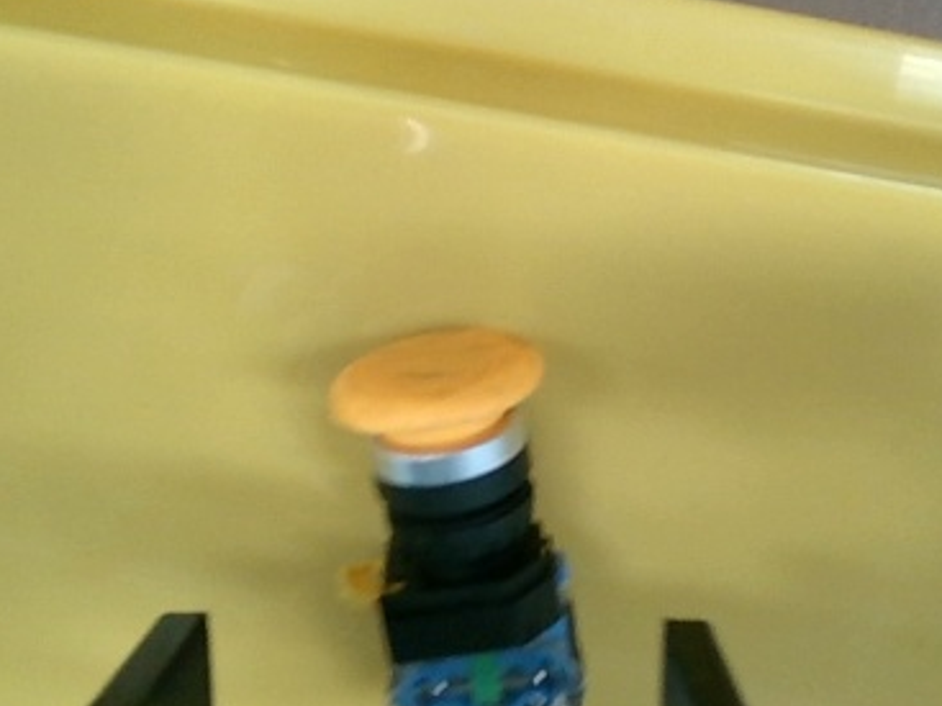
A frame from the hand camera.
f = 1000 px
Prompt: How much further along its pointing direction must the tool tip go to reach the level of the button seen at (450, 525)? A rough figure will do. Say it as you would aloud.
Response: sixteen millimetres

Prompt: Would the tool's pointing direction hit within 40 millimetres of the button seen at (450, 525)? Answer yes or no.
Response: yes

